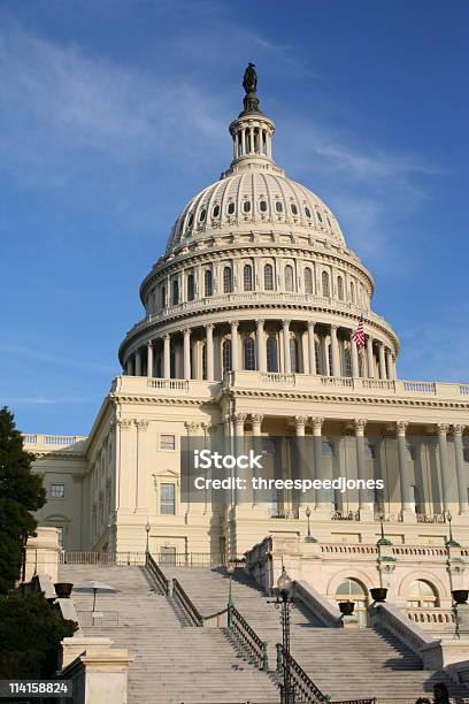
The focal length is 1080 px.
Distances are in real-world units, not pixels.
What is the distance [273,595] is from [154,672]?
16.0 meters

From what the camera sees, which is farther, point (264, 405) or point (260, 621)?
point (264, 405)

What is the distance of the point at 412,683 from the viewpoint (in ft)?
116

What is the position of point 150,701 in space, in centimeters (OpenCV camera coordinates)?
(-251, 1037, 3219)

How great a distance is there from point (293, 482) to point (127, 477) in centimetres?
1237

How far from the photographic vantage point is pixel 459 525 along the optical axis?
256 feet

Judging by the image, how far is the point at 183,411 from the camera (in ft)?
261

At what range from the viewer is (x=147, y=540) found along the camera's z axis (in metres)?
69.8

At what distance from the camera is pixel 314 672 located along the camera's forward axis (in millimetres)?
35969

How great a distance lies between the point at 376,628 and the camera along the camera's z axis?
4259 centimetres

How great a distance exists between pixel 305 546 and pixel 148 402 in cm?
2905

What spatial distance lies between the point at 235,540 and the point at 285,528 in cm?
357

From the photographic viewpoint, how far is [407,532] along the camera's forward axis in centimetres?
7588

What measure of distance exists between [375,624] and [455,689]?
337 inches

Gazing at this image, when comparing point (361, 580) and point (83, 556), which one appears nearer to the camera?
point (361, 580)

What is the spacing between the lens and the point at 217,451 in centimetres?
7900

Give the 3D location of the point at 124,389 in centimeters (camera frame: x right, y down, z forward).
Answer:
(-799, 272, 7888)

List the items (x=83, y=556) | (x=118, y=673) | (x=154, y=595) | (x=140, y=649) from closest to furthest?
(x=118, y=673) → (x=140, y=649) → (x=154, y=595) → (x=83, y=556)

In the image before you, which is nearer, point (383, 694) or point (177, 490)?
point (383, 694)

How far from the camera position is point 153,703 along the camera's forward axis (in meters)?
32.0

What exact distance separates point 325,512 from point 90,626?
120 feet

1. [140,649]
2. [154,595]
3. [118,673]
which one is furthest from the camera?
[154,595]

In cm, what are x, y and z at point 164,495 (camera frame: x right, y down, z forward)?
(-494, 1017, 7700)
